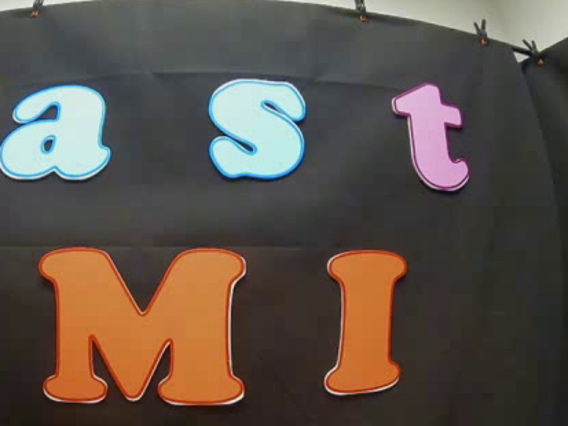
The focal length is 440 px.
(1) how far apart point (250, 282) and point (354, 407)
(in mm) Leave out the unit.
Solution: 358
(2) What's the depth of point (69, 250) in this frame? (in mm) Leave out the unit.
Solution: 765
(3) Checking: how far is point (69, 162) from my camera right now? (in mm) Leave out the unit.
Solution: 816
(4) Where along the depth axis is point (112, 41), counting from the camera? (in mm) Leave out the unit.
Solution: 907
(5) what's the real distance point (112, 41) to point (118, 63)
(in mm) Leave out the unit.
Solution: 82
